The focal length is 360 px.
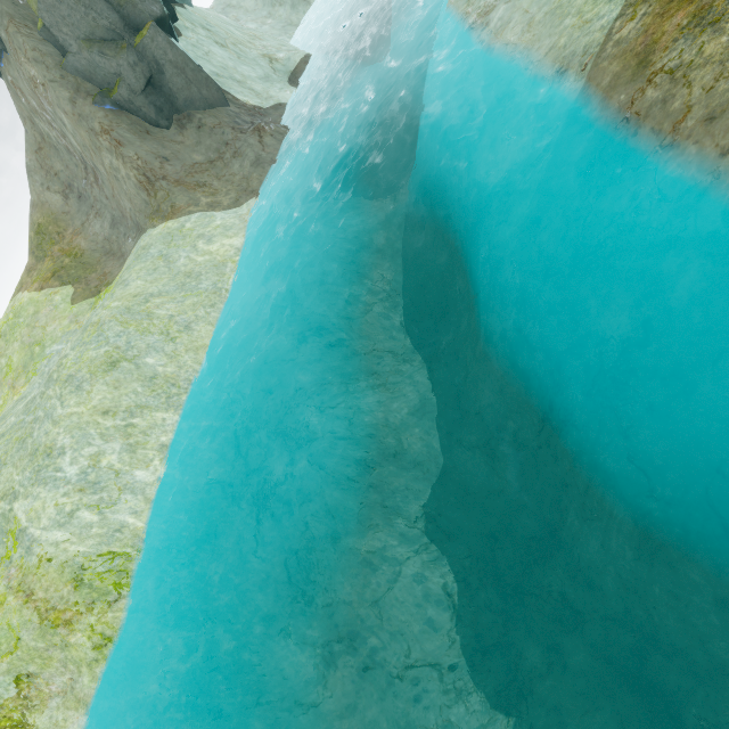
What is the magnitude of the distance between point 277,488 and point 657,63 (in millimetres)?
13928

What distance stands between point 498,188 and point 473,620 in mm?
12998

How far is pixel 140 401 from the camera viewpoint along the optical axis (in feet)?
49.1

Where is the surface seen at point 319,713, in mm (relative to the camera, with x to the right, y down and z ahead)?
(-1254, 9728, 10156)

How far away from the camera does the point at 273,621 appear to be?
36.7 feet

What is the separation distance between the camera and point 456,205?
13.3 m

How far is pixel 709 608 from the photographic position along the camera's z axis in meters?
7.27

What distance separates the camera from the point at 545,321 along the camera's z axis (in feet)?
27.0

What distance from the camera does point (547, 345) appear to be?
8258mm

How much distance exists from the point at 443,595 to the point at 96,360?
16415mm

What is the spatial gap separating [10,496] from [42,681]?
6357 millimetres

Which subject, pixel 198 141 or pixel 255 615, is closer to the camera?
pixel 255 615

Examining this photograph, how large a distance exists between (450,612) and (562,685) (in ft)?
10.8

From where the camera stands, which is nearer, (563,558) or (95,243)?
(563,558)

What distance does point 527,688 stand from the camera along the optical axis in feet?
33.5

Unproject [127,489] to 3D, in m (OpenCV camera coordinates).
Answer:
(-8.64, 4.54, 13.27)

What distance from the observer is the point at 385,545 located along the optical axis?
12055mm

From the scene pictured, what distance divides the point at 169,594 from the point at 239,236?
16.3 m

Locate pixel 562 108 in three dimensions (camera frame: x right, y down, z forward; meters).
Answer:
(4.44, -5.75, 8.20)

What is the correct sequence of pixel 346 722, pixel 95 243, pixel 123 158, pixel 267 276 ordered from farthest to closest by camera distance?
pixel 95 243 > pixel 123 158 > pixel 267 276 > pixel 346 722

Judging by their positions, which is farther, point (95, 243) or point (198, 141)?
point (95, 243)

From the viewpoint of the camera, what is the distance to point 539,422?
399 inches

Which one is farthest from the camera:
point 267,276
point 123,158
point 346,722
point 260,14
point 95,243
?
point 260,14
